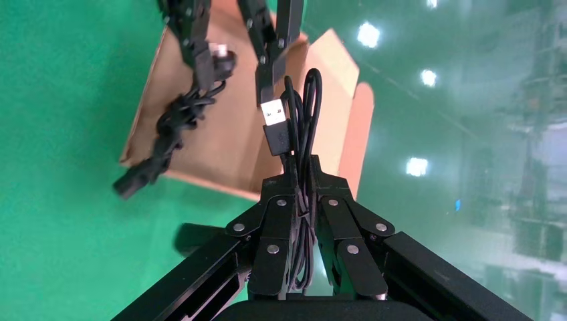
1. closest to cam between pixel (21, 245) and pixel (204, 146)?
Pixel (21, 245).
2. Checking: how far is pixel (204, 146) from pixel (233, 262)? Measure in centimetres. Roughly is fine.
~30 centimetres.
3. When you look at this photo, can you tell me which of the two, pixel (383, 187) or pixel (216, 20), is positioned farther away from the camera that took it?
Pixel (383, 187).
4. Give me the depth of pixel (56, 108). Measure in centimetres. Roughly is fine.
~29 centimetres.
